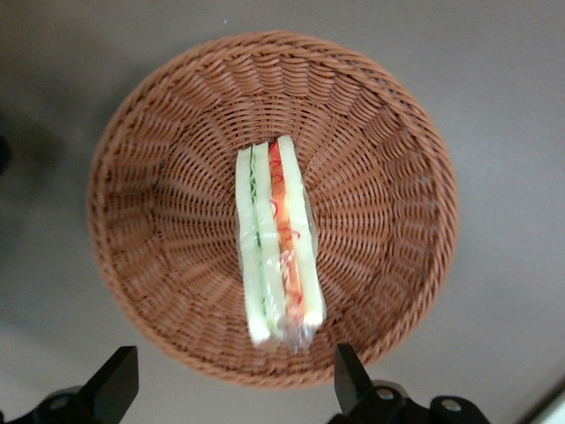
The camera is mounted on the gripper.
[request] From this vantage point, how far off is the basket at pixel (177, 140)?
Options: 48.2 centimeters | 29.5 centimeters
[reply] 29.5 centimeters
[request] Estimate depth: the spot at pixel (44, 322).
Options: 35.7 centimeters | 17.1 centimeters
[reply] 35.7 centimeters
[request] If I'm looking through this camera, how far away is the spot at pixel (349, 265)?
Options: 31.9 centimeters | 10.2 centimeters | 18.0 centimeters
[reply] 31.9 centimeters
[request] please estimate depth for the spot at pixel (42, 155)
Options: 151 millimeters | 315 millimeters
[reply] 315 millimeters
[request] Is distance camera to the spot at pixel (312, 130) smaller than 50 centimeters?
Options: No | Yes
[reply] Yes
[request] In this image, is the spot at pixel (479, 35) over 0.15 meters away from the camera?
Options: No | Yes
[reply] Yes
